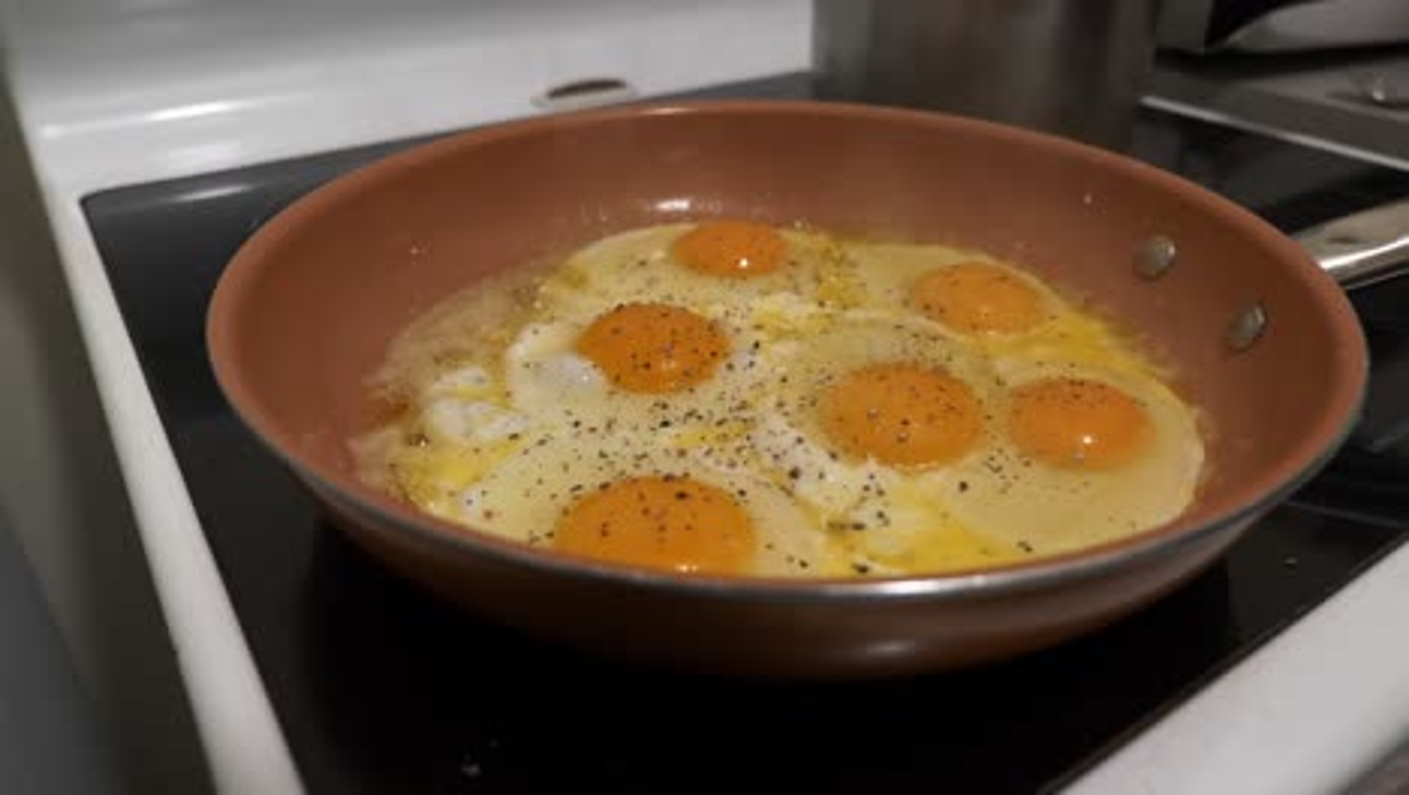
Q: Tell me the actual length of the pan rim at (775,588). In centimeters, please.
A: Looks like 23 centimeters.
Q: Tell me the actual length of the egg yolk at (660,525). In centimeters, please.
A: Looks like 5 centimeters.
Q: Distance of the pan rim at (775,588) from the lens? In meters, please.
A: The pan rim at (775,588) sits about 0.36 meters away.
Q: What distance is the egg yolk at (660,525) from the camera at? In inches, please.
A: It's about 18 inches away.
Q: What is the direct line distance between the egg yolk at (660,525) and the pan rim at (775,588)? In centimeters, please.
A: ~10 centimeters
